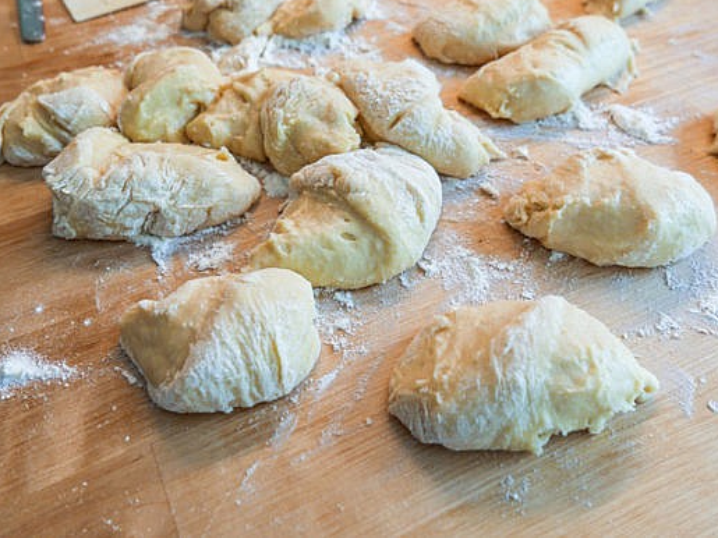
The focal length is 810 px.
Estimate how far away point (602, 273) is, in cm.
36.8
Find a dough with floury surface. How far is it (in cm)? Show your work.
Position in the image: (515, 377)
Edges: (392, 388), (651, 374)
Span in pixels = sqrt((651 - 392)^2 + (388 - 374)^2) = 259 px
Physical span ≈ 10.0 cm
Distance = focal length * physical span / span in pixels = 810 * 10.0 / 259 = 31.3 cm
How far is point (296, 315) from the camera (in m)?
0.327
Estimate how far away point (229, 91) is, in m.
0.411
